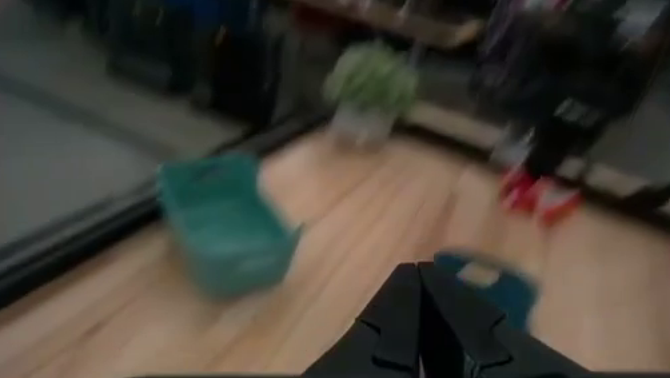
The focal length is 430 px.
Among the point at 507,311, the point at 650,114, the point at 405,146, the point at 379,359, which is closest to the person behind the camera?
the point at 379,359

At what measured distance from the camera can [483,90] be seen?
58.2cm

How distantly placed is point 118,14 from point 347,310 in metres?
2.985

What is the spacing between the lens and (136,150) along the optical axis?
7.276 feet

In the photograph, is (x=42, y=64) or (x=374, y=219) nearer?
(x=374, y=219)

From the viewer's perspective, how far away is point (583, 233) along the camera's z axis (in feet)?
1.925

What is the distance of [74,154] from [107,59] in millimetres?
1247

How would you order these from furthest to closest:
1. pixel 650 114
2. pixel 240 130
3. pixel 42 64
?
pixel 650 114, pixel 42 64, pixel 240 130

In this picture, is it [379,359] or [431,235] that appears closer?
[379,359]

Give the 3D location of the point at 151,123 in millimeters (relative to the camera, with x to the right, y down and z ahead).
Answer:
(-1003, -356, 2490)

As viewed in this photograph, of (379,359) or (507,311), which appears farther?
(507,311)

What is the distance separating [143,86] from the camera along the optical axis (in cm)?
292.1

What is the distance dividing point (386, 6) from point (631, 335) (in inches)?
93.28

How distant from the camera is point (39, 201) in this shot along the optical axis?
69.35 inches

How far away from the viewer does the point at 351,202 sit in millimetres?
552

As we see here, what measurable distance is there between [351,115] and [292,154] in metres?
0.111

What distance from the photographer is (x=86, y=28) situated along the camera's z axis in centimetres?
365.0

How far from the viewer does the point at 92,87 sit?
2.758 metres

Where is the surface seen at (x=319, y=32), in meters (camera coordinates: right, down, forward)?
(-0.117, -1.292, 3.672)

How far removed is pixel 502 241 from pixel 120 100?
104.43 inches

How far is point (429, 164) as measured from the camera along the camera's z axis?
0.687m

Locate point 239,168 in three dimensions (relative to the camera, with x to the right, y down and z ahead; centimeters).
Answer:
(-10.2, -2.1, 48.0)

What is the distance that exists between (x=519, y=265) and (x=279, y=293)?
28.9cm
